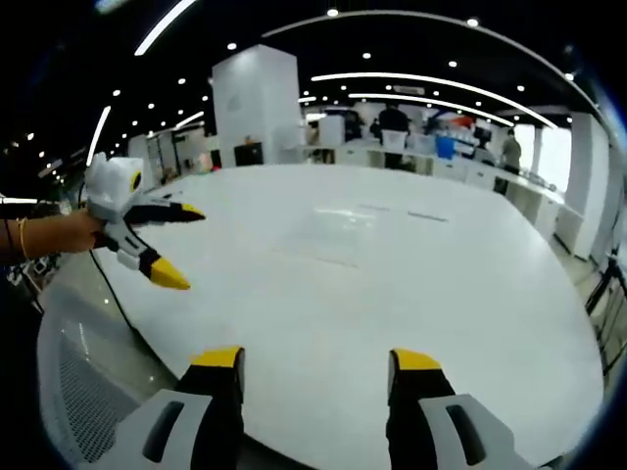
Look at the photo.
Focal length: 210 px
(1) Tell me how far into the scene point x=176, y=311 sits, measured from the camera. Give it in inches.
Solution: 10.5 inches
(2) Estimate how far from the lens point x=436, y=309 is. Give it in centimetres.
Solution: 25.1 centimetres
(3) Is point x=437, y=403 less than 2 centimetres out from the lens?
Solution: nope
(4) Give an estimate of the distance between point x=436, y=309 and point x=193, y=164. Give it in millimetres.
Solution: 5679 millimetres
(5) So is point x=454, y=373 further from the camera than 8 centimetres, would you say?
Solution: yep
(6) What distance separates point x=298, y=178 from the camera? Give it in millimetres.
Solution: 908 millimetres
